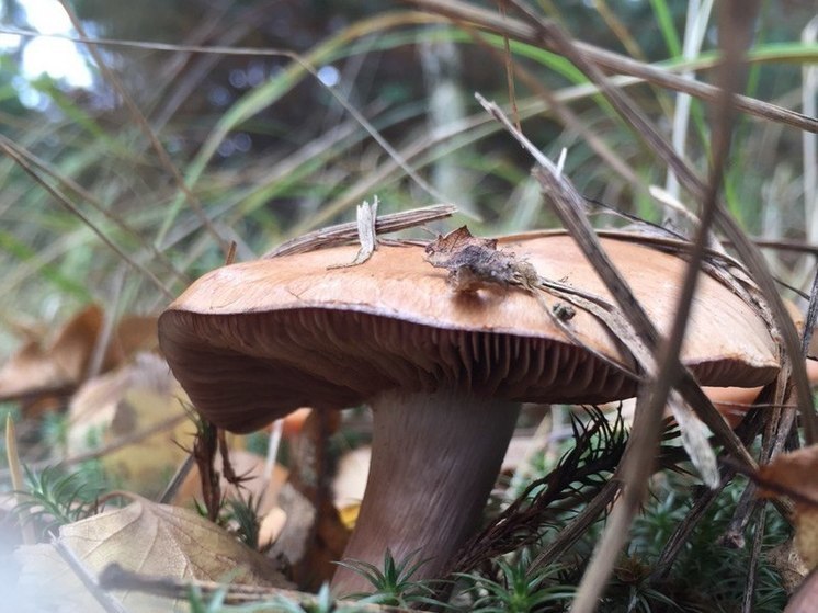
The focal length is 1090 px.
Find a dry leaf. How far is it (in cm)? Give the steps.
Position in the image: (131, 418)
Opposite edges: (115, 371), (158, 492)
Apparent span = sqrt((158 - 115)**2 + (492 - 371)**2) = 128 px
True span ~ 2.7 cm
Depth = focal length * true span / apparent span = 1090 * 2.7 / 128 = 23.0 cm
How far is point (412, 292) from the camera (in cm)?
13.0
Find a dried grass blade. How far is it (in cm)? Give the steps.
Position in the image: (352, 230)
Opposite edges: (262, 257), (455, 206)
Apparent span = sqrt((455 - 262)**2 + (257 - 206)**2) = 200 px
True span ~ 2.9 cm
Depth = focal length * true span / apparent span = 1090 * 2.9 / 200 = 15.8 cm
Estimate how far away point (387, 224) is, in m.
0.156
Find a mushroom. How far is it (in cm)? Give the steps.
Position in the image: (431, 366)
Opposite edges: (181, 379), (773, 349)
Apparent span = sqrt((773 - 181)**2 + (379 - 349)**2) = 593 px
True span ~ 7.9 cm
Depth = focal length * true span / apparent span = 1090 * 7.9 / 593 = 14.5 cm
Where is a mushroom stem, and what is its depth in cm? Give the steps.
Position in the image: (427, 479)
Opposite edges: (361, 591), (475, 396)
Apparent span = sqrt((475 - 361)**2 + (591 - 396)**2) = 226 px
True span ~ 3.3 cm
Depth = focal length * true span / apparent span = 1090 * 3.3 / 226 = 15.9 cm
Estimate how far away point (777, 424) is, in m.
0.143
